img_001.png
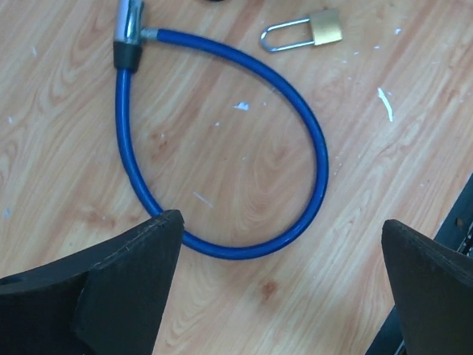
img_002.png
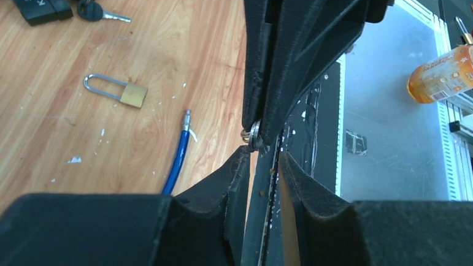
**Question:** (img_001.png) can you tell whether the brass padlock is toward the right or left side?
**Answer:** right

